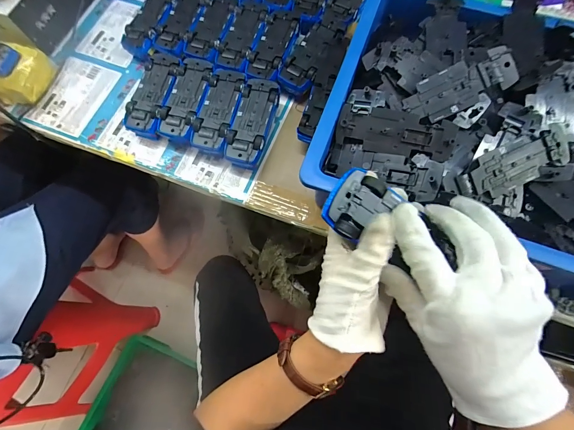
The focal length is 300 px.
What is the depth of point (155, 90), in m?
0.440
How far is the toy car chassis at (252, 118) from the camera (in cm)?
44.0
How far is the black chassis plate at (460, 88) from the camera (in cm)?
32.7
